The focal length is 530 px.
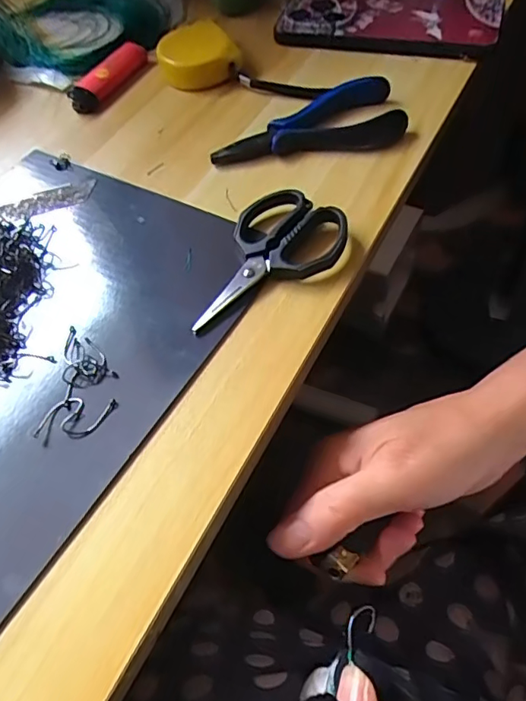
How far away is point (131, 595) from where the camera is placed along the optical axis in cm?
19.7

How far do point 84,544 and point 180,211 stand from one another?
190mm

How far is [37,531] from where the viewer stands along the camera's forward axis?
0.212 metres

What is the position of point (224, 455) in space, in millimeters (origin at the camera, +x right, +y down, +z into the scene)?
(-16, 45, 224)

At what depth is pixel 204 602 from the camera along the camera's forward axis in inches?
18.02

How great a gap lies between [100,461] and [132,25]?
1.256 feet

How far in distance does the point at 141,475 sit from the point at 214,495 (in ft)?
0.105

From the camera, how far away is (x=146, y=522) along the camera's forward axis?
211 millimetres

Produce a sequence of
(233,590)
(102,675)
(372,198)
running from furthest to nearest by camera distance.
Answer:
(233,590)
(372,198)
(102,675)

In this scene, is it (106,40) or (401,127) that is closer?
(401,127)

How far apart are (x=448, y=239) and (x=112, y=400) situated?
4.394 feet

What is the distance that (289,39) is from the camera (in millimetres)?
407

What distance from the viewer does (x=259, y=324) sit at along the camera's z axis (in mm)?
264

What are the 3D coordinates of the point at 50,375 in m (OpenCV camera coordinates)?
(-0.101, 0.012, 0.252)

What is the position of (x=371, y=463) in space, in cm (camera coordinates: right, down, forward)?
(4.8, 5.0, 23.5)

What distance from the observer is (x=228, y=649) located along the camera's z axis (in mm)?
388

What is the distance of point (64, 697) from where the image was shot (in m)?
0.177

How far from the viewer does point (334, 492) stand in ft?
0.756

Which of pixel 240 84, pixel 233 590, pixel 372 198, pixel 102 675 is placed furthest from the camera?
pixel 233 590

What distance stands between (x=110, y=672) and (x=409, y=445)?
146mm

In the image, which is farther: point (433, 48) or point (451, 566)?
point (451, 566)

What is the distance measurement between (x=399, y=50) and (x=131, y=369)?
0.313 m

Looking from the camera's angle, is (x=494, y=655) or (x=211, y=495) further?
(x=494, y=655)
